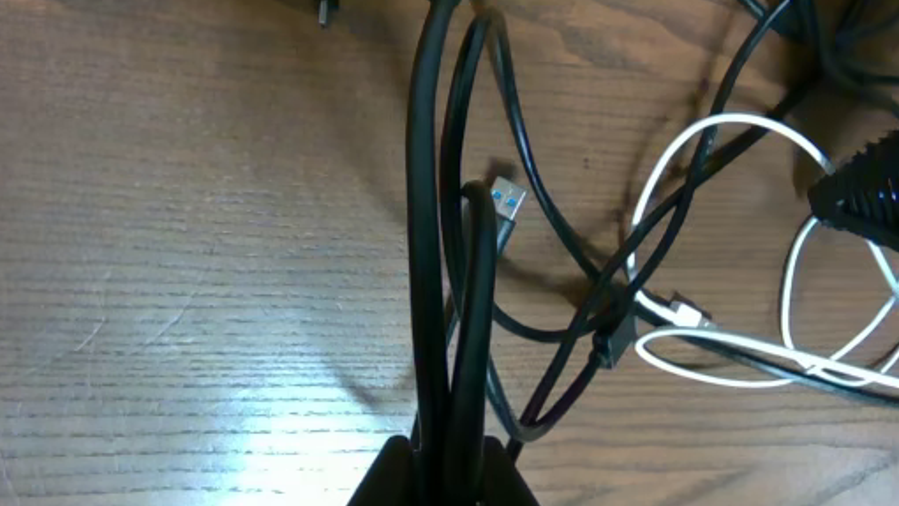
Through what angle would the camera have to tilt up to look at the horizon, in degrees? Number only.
70
